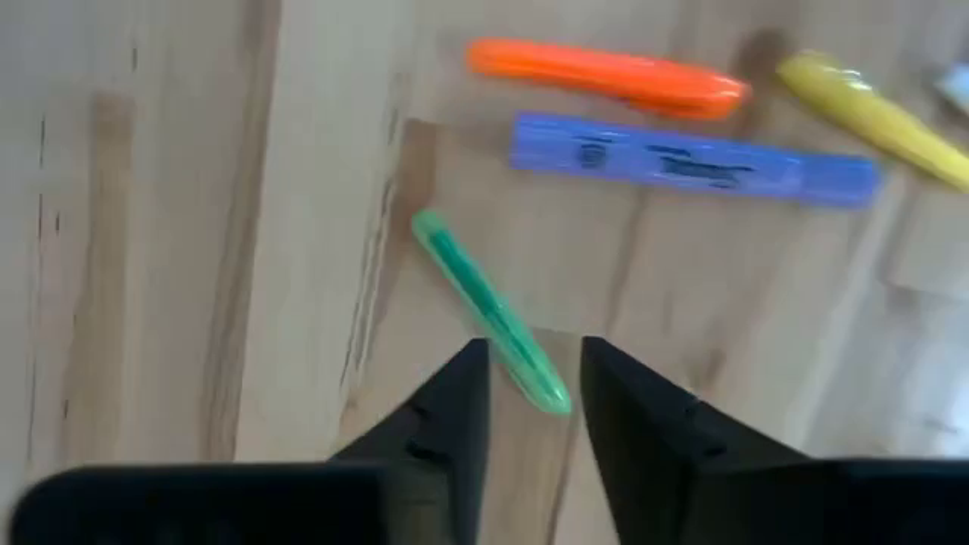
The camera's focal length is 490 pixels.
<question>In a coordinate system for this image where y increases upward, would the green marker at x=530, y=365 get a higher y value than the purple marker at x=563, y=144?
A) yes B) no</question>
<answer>B</answer>
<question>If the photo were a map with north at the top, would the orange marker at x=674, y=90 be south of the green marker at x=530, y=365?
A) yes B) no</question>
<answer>B</answer>
